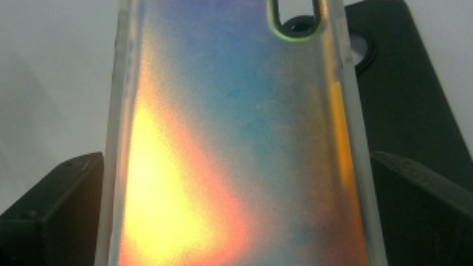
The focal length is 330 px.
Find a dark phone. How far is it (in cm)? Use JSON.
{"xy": [409, 95], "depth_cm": 16.8}
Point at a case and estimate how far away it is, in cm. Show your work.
Pixel: (231, 185)
Opposite edges: (106, 178), (372, 178)
Span in pixels = 372 - 106 = 266 px
Actual span ≈ 7.2 cm
Distance from the camera = focal length * actual span / span in pixels = 330 * 7.2 / 266 = 8.9 cm
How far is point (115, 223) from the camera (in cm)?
8.7
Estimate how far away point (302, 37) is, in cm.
9.8
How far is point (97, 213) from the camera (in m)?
0.09
